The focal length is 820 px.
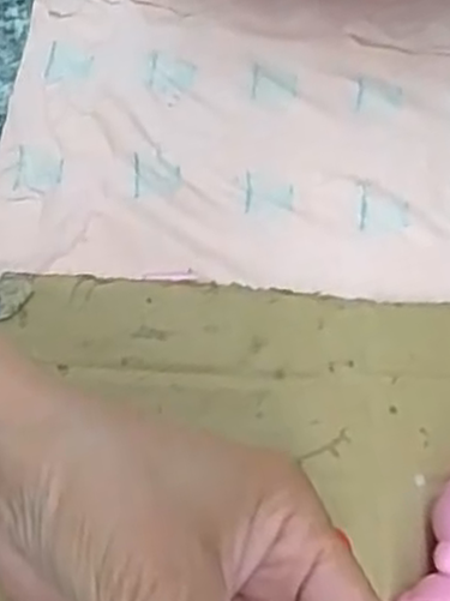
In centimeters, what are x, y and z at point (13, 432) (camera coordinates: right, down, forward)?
(-5.6, 3.4, 22.2)

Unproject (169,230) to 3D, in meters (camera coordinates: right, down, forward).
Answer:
(-0.021, -0.027, 0.313)

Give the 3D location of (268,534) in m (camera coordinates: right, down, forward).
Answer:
(0.010, 0.060, 0.231)

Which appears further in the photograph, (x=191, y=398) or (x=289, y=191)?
(x=289, y=191)

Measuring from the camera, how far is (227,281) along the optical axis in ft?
1.011

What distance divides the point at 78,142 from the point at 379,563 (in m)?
0.181

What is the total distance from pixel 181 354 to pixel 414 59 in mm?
165

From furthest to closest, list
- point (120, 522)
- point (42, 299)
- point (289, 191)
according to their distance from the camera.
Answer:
point (289, 191) > point (42, 299) > point (120, 522)

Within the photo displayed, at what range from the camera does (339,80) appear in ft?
1.123

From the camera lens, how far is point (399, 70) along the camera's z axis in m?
0.349

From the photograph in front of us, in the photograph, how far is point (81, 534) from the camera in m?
0.211

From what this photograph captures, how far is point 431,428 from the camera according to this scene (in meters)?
0.299

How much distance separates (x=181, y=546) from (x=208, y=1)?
0.231m

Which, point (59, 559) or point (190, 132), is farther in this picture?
point (190, 132)

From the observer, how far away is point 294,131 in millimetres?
332

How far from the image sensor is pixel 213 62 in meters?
0.336

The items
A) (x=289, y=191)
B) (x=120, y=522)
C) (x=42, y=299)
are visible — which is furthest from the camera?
(x=289, y=191)

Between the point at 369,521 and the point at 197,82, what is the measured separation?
0.176 meters

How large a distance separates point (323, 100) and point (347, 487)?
0.151 m

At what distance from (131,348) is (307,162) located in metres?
0.103

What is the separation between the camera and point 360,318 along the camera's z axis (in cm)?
30.8

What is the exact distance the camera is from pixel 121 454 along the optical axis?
21.8 centimetres

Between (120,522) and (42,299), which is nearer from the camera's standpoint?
(120,522)
